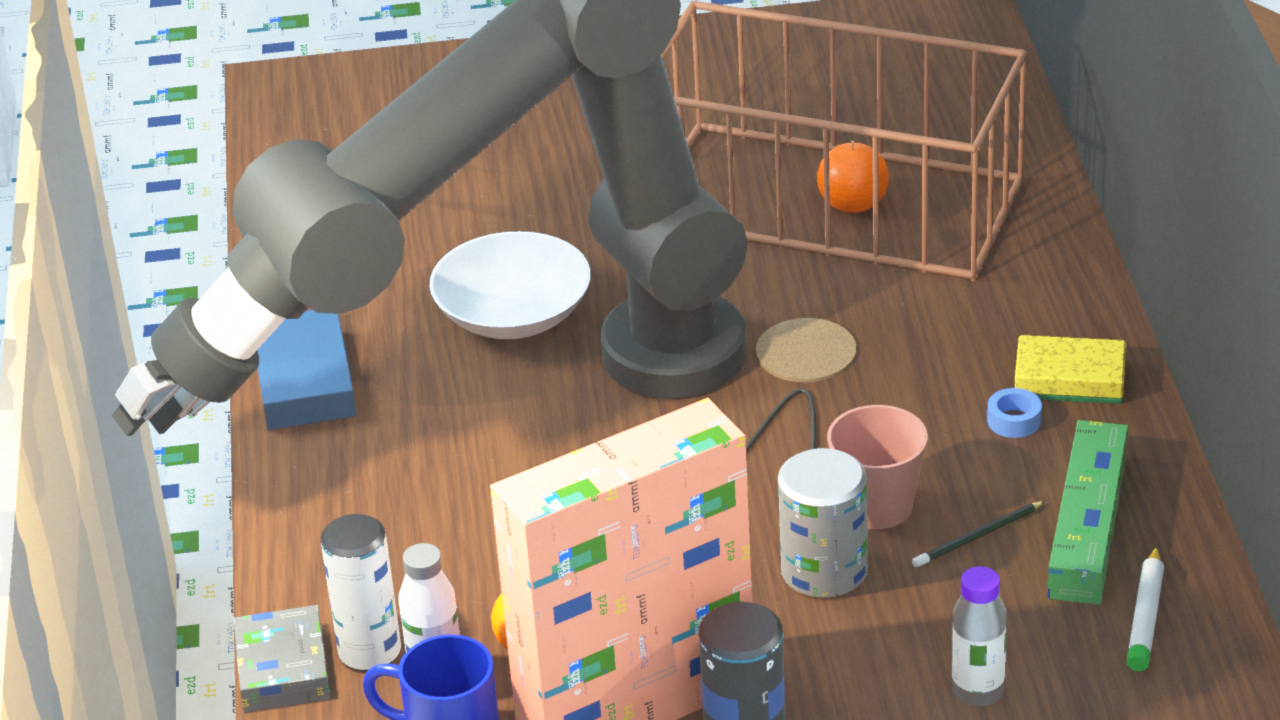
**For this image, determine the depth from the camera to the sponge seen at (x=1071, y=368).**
2.79 metres.

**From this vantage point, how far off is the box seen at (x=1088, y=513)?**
2.62 metres.

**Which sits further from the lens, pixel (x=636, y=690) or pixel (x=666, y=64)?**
Pixel (x=666, y=64).

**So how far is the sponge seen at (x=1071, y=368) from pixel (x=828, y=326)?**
0.24 metres.

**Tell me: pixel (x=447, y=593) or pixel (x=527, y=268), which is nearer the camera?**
Pixel (x=447, y=593).

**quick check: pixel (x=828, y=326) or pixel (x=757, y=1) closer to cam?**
Pixel (x=828, y=326).

